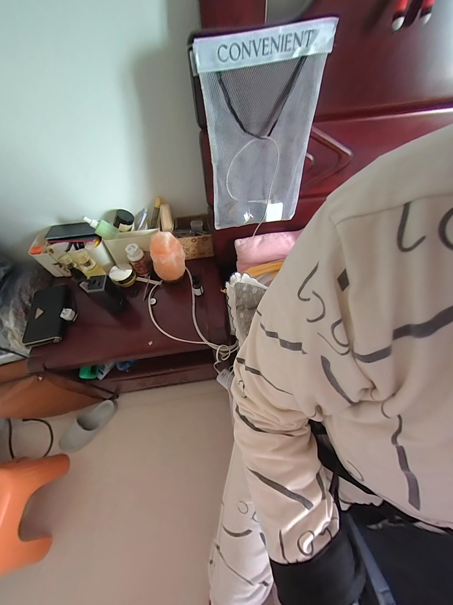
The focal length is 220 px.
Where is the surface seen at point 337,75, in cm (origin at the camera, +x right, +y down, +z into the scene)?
(22.4, -45.7, 44.0)

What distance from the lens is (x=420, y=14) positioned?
0.40m

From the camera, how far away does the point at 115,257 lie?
2.446 ft

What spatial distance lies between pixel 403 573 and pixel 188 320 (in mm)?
665

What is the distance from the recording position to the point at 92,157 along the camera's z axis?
2.066 ft

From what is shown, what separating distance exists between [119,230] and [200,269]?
298 millimetres

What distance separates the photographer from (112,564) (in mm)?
819

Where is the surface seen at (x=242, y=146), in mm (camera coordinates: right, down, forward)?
(37, -350, 491)

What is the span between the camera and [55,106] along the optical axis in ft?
1.75

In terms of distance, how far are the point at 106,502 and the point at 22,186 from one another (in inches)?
47.20

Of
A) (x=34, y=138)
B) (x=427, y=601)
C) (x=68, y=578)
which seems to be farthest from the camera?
(x=68, y=578)

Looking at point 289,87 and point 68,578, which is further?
point 68,578

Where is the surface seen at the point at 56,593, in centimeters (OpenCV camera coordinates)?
(-58.7, 100.7, 75.6)

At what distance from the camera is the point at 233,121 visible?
0.45m

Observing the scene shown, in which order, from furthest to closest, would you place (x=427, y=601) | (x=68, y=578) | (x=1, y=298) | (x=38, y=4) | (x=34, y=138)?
(x=68, y=578) > (x=1, y=298) > (x=34, y=138) > (x=38, y=4) > (x=427, y=601)

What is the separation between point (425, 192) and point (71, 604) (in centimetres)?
140.7

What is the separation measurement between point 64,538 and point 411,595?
111.8 centimetres

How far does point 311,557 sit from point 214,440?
1038 millimetres

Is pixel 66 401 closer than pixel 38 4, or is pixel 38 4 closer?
pixel 38 4

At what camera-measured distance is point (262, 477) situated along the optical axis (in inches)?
9.20

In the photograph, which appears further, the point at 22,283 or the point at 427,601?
the point at 22,283

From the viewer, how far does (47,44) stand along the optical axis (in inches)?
17.49

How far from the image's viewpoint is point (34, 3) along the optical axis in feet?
1.31
